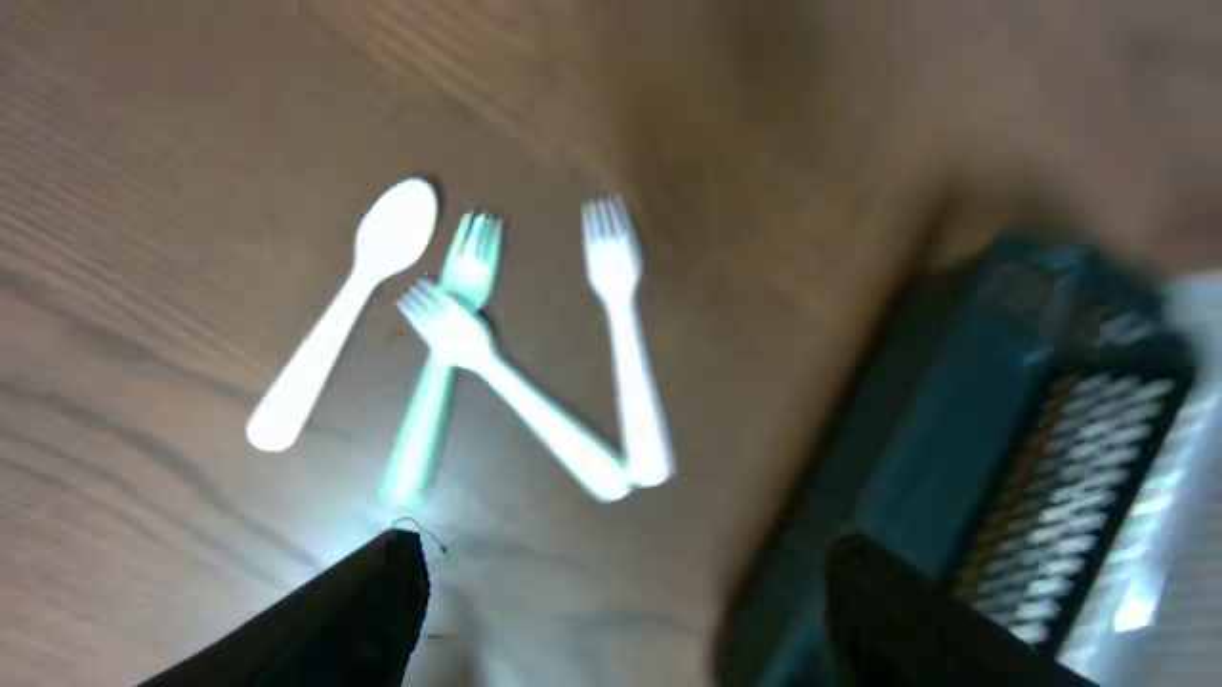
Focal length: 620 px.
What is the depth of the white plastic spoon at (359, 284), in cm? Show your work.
Physical size ≈ 16.5 cm
Endpoints: (250, 444), (428, 184)
Size in the image = √((428 − 250)² + (444 − 184)²) = 315 px
Depth = focal length × physical size ÷ size in the image = 620 × 16.5 ÷ 315 = 32.5 cm
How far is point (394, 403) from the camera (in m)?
0.332
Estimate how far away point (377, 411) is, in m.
0.331
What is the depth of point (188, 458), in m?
0.321
